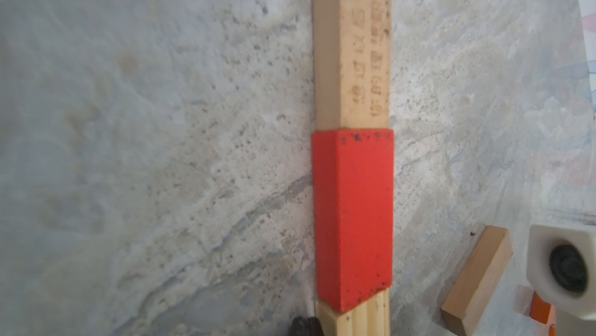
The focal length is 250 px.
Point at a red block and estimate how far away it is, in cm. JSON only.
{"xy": [353, 155], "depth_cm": 8.1}
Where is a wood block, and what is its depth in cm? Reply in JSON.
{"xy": [482, 273], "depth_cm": 16.1}
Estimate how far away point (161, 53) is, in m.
0.062
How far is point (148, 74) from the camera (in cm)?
6.2
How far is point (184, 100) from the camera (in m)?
0.066
